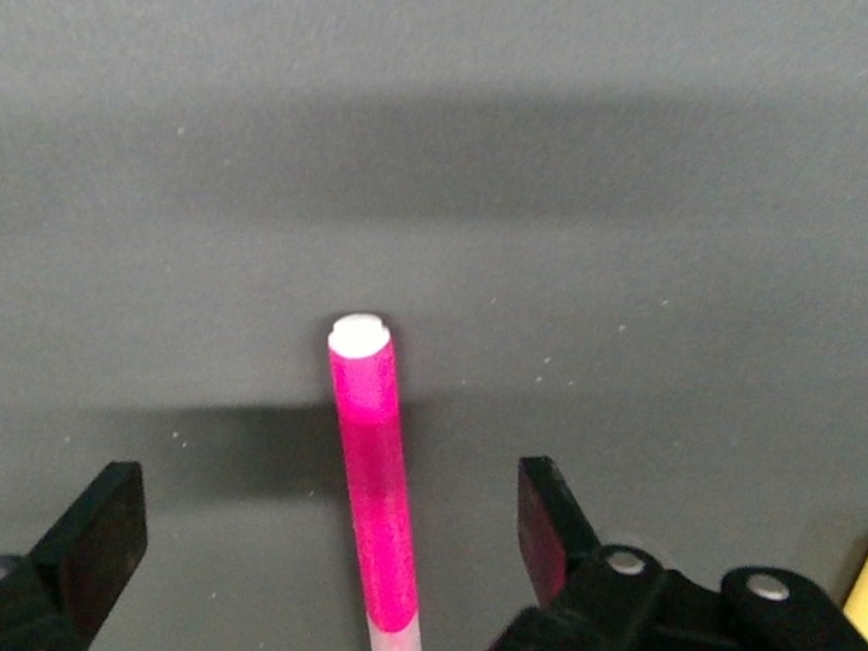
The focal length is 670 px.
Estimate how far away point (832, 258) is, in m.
0.17
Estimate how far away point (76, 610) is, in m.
0.12
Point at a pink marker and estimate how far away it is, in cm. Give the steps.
Location: (361, 349)
Edges: (348, 491), (405, 484)
Apparent size = √((405 - 348)² + (491 - 484)²) = 57 px
True size ≈ 1.5 cm
Distance = focal length × true size / apparent size = 670 × 1.5 / 57 = 17.6 cm
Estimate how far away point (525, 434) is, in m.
0.19
